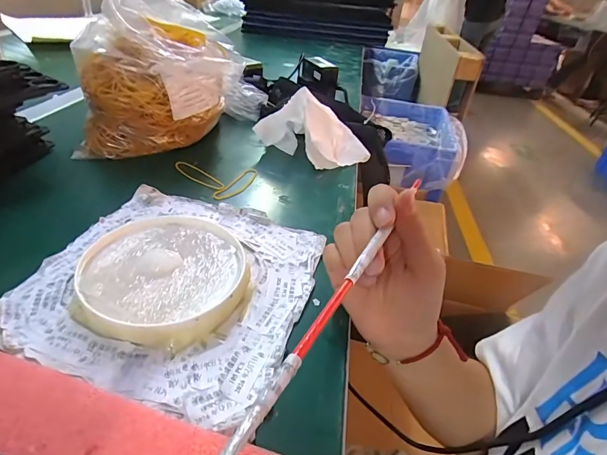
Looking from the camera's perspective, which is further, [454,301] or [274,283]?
[454,301]

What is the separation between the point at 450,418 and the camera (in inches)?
14.18

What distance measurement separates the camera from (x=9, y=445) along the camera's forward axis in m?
0.172

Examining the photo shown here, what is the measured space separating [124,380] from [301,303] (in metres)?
0.127

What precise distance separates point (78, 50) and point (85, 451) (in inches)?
15.81

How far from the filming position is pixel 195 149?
0.470m

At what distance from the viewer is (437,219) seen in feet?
3.596

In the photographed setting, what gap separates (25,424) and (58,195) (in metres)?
0.286

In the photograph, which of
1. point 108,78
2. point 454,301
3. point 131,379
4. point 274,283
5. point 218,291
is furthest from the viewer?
point 454,301

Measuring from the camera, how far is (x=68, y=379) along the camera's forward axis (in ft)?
0.656

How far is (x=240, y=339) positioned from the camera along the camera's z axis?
0.246 meters

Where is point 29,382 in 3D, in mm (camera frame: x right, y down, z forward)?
(-151, 85, 196)

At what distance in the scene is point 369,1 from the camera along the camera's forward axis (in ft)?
3.930

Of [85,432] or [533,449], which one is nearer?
[85,432]

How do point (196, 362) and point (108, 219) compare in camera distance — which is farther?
point (108, 219)

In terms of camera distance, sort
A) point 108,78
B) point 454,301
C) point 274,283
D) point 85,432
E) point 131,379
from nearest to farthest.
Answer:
point 85,432
point 131,379
point 274,283
point 108,78
point 454,301

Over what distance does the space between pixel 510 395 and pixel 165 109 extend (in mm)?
436

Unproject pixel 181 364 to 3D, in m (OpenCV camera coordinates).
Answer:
(-0.076, 0.084, 0.226)

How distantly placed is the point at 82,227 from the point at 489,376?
0.451 metres

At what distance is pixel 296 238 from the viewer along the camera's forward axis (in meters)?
0.339

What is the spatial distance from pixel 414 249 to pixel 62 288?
9.85 inches

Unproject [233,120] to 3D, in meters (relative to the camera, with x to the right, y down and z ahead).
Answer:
(-0.108, -0.163, 0.556)

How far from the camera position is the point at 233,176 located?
0.452 metres
